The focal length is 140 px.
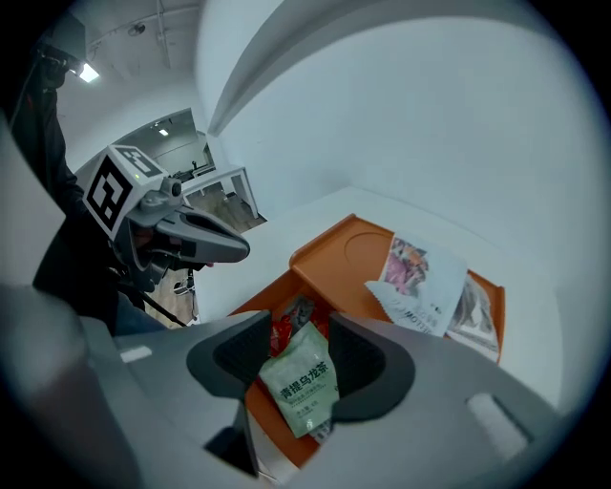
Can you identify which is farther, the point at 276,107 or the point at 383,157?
the point at 276,107

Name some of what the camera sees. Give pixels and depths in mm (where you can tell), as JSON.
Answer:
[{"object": "white packet", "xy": [415, 277], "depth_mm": 104}, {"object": "green packet", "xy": [301, 378]}]

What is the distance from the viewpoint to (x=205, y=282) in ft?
0.87

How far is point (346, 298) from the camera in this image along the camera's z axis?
133 mm

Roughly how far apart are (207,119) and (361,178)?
3050 millimetres

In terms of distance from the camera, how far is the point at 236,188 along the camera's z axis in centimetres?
257.5

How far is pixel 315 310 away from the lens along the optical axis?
18.2 centimetres

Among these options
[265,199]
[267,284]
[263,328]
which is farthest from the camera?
[265,199]

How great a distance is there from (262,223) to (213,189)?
3.01m

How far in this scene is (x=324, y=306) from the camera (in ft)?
0.60

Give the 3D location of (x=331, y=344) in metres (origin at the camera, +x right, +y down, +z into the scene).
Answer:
(0.020, 0.072, 0.087)

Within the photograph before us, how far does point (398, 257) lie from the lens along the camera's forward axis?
0.12 m

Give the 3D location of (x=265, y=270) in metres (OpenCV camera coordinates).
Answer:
(-0.072, 0.058, 0.273)

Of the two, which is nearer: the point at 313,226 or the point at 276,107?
the point at 313,226

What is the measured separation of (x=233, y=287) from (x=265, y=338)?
19.5 centimetres

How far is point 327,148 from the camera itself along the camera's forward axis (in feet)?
1.82

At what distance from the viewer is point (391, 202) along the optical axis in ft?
1.34

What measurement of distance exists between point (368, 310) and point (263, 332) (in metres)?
0.09
